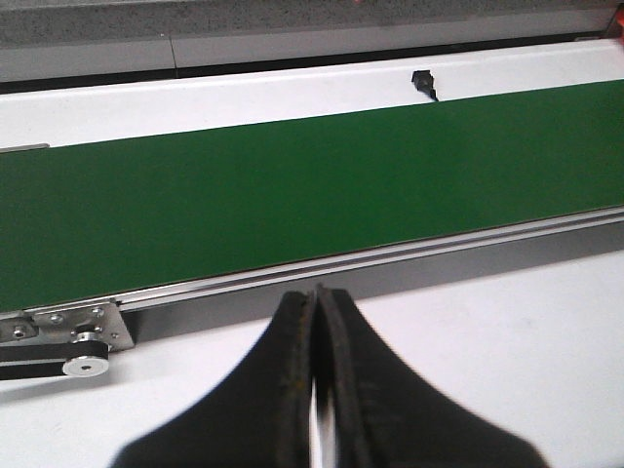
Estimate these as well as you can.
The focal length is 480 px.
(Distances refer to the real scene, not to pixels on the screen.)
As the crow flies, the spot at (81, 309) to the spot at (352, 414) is 0.285 meters.
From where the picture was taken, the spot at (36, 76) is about 0.544 meters away.
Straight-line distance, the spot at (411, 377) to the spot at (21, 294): 0.305 meters.
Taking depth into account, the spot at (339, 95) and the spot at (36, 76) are 0.345 meters apart.
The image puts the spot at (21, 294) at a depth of 0.306 meters.
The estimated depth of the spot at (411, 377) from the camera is 0.078 meters.
